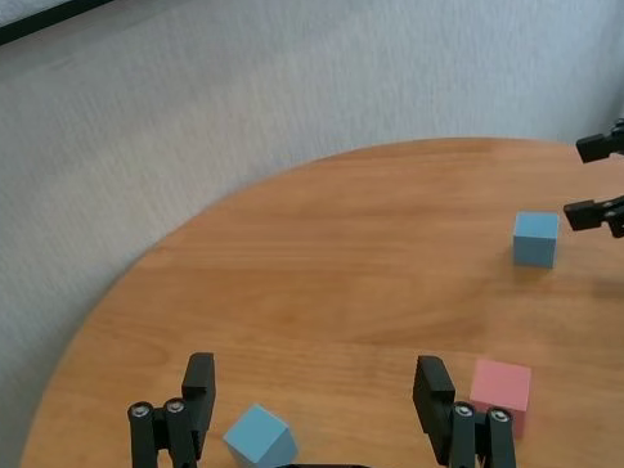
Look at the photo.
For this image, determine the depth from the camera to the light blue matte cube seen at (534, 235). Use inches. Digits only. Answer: 14.8
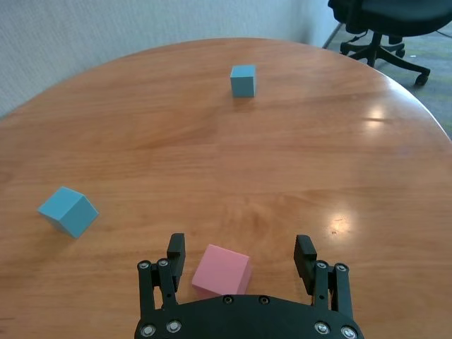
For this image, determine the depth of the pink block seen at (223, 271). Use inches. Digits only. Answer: 7.0
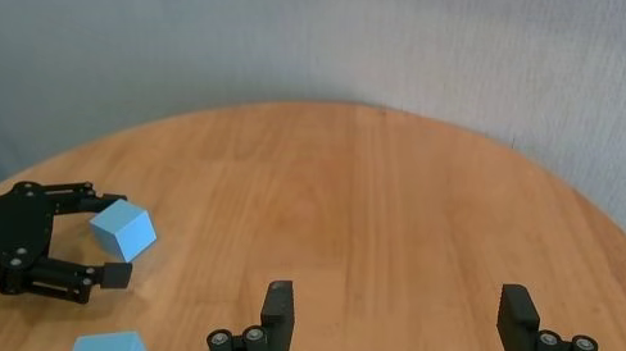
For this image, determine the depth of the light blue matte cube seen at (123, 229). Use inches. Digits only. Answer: 14.5
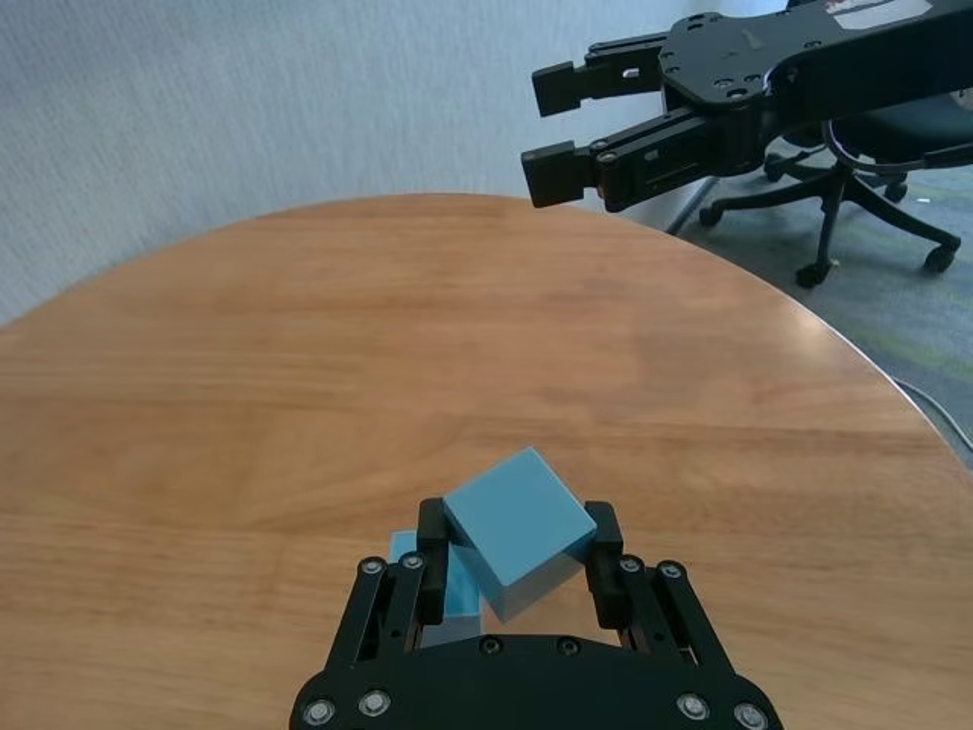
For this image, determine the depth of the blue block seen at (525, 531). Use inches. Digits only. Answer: 6.2
